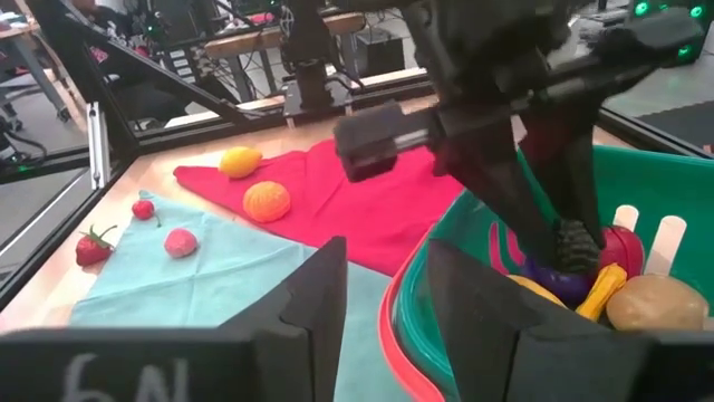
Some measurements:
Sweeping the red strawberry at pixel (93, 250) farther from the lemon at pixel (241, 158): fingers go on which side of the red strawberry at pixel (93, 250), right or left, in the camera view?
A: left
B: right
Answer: B
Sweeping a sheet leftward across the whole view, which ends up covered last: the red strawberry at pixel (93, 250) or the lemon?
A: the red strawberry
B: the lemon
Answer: A
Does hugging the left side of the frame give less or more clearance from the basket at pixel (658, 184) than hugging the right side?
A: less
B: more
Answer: B
